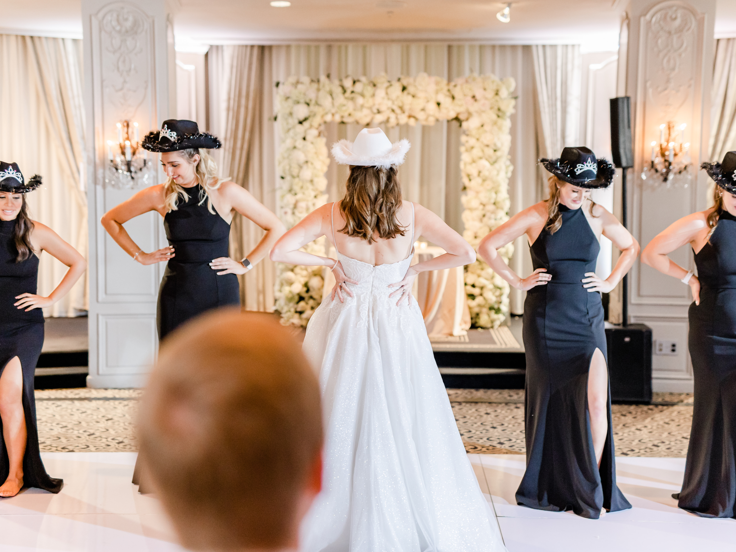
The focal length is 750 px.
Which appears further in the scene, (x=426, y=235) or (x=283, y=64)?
(x=283, y=64)

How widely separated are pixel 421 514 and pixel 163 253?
1.99 meters

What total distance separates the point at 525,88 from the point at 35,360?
658 cm

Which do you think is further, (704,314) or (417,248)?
(417,248)

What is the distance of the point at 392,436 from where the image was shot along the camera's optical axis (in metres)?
3.07

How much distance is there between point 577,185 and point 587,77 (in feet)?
18.7

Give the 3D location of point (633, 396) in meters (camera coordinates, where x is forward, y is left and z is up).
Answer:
(5.85, -2.08, -0.94)

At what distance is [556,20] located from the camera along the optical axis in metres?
7.48

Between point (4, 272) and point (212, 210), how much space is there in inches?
43.7

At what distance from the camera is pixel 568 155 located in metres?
3.60

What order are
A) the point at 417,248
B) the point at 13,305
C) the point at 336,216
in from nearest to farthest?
the point at 336,216
the point at 13,305
the point at 417,248

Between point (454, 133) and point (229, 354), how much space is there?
8.60 meters

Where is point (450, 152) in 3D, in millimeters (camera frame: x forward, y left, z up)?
(9137, -1011, 1501)

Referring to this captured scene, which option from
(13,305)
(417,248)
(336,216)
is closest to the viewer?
(336,216)

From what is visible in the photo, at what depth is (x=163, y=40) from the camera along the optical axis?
20.4ft

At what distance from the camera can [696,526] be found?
3.58 meters

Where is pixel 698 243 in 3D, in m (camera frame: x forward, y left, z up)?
(3.71, -1.64, 0.16)

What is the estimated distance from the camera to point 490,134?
780 centimetres

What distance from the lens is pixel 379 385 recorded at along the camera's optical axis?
3.11 metres

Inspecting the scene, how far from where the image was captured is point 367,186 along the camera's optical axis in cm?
318

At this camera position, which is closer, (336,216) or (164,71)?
(336,216)

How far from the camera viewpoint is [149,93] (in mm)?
6178

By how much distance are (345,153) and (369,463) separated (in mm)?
1290
